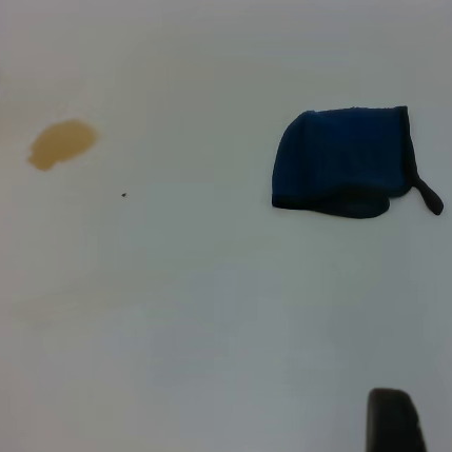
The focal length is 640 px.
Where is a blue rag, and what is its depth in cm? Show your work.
Location: (344, 164)
Opposite edges: (274, 165), (415, 161)
Size in the image = √((415 − 274)² + (165 − 161)²) = 141 px
Real size ≈ 13.4 cm
Distance from the camera = focal length × real size ÷ size in the image = 640 × 13.4 ÷ 141 = 60.8 cm
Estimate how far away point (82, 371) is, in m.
0.51
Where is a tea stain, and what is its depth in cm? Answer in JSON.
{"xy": [61, 143], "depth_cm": 63.6}
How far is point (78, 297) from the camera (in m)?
0.54
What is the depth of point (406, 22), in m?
0.73
